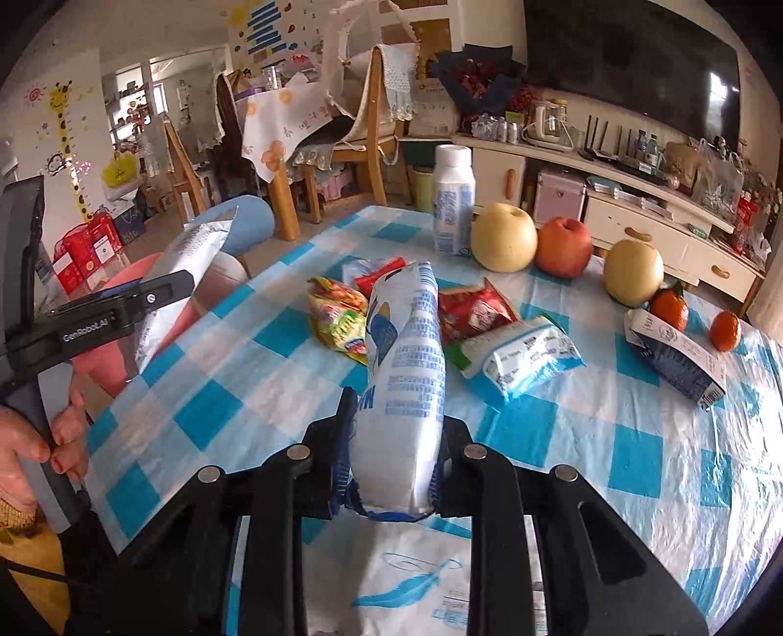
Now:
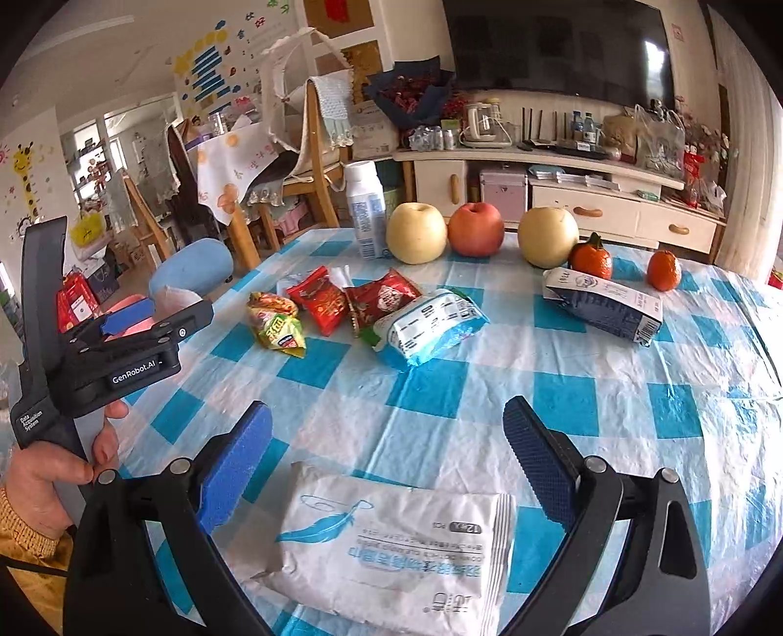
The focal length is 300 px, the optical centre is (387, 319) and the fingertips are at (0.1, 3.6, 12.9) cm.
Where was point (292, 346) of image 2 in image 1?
[362, 352]
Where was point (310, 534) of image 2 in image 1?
[393, 598]
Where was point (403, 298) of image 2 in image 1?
[498, 318]
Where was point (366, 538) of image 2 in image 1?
[452, 599]
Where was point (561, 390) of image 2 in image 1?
[636, 448]
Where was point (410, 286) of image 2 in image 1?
[506, 306]
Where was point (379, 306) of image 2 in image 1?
[471, 323]
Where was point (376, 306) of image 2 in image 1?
[467, 321]
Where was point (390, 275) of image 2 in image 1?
[487, 288]
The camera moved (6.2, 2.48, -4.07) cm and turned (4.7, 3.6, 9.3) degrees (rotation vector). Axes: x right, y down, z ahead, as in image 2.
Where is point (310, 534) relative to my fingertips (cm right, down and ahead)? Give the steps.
In image 1: (393, 598)
Lens distortion: too large to triangulate
Depth by eye ≈ 13.0 cm
Right of the camera ≈ -4.2 cm
Down from the camera ≈ 11.8 cm
From the fingertips = (right, down, depth) - fingertips = (-4.2, 11.8, 13.0) - (0.1, 3.6, 12.9) = (-4.3, 8.2, 0.1) cm
Would the fingertips close on that exact spot? no
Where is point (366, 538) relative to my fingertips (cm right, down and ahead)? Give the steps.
In image 1: (452, 599)
Lens distortion: too large to triangulate
Depth by eye ≈ 13.1 cm
Right of the camera ≈ -1.1 cm
Down from the camera ≈ 11.9 cm
From the fingertips = (right, down, depth) - fingertips = (-1.1, 11.9, 13.1) - (0.1, 3.6, 12.9) = (-1.2, 8.3, 0.2) cm
Would the fingertips close on that exact spot? no
